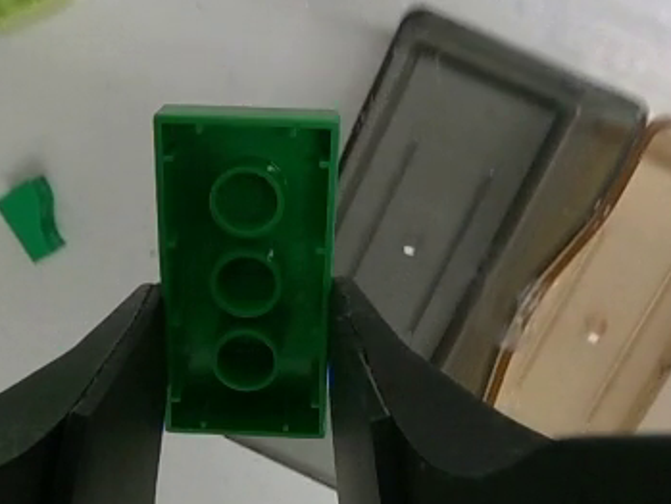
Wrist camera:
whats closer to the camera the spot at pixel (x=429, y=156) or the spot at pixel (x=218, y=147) The spot at pixel (x=218, y=147)
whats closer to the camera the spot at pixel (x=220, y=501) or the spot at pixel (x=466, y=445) The spot at pixel (x=466, y=445)
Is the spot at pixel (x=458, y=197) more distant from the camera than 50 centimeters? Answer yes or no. No
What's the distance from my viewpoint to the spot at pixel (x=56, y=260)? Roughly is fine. 33 centimeters
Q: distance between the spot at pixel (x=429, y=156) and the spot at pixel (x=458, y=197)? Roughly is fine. 2 centimeters
